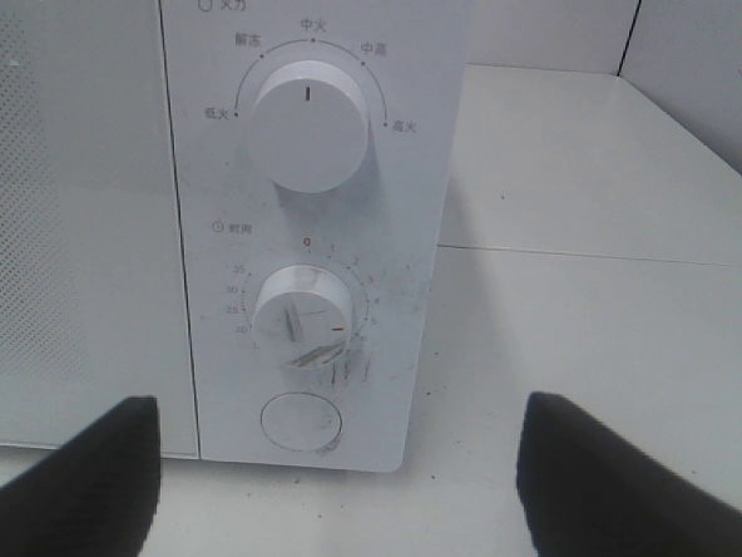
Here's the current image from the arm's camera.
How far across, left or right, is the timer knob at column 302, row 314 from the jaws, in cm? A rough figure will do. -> Something like 1 centimetre to the left.
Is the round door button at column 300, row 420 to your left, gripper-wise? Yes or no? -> Yes.
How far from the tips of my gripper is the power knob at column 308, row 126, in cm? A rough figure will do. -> About 10 centimetres straight-line.
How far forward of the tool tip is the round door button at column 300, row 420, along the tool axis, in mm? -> 136 millimetres.
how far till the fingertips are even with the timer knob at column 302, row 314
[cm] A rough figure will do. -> Something like 10 centimetres.
